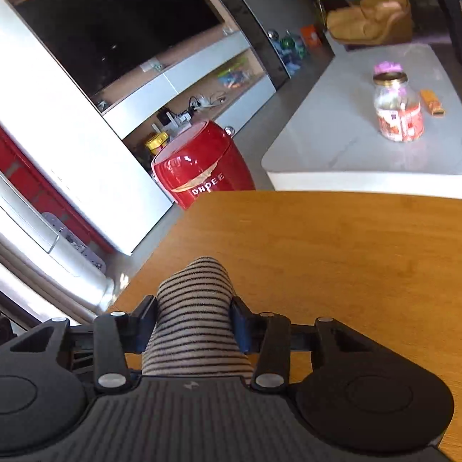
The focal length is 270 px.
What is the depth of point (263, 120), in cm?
198.9
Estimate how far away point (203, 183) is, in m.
0.706
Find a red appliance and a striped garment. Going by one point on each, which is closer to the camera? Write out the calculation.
Red appliance: at (202, 160), depth ≈ 69.8 cm
Striped garment: at (192, 341), depth ≈ 11.3 cm
Compare the depths: 11.3 < 69.8
Closer: striped garment
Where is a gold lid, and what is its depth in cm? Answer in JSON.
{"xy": [390, 79], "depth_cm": 36.6}
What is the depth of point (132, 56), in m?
1.565
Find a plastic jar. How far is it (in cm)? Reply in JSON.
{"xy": [398, 106], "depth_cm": 38.3}
